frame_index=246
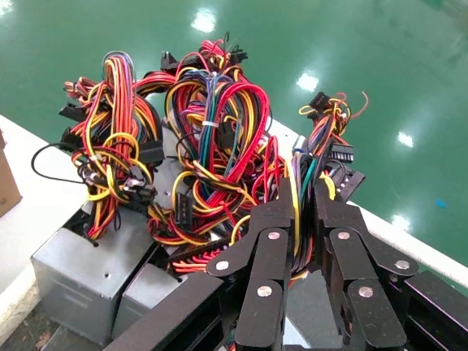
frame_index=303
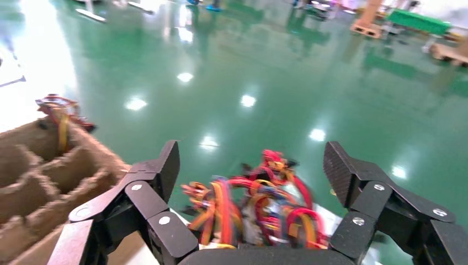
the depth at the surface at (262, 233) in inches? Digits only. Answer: 11.3
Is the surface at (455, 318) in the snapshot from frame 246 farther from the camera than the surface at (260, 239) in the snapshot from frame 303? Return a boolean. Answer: False
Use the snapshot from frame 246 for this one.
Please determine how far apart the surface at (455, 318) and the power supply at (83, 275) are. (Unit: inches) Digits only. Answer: 9.1
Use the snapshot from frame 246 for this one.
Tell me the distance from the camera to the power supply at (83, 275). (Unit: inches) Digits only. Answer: 9.8
